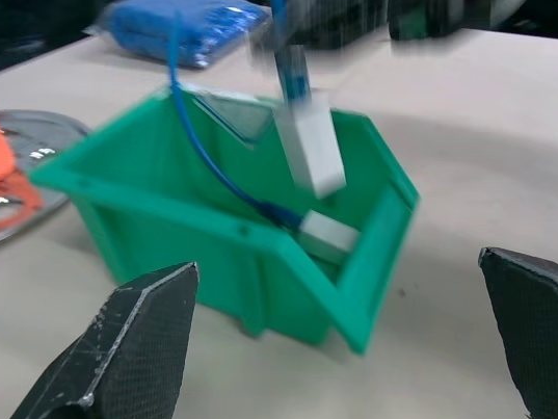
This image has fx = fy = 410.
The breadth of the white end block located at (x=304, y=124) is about 2.4 centimetres.
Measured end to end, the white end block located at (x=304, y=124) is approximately 4.3 centimetres.
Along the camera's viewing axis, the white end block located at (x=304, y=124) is 17.5 centimetres out.
